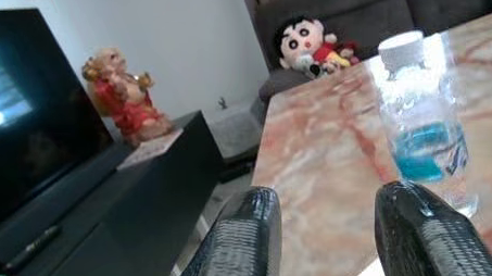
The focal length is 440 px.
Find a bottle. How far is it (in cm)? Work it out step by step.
Pixel: (424, 128)
Edge pixels: (387, 135), (458, 120)
Apparent size = √((458 - 387)² + (135 - 120)²) = 73 px
Real size ≈ 4.8 cm
Distance from the camera = focal length · real size / apparent size = 440 · 4.8 / 73 = 28.9 cm
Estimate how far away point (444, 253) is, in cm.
6.5
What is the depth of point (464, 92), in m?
0.543
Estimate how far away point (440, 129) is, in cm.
29.1
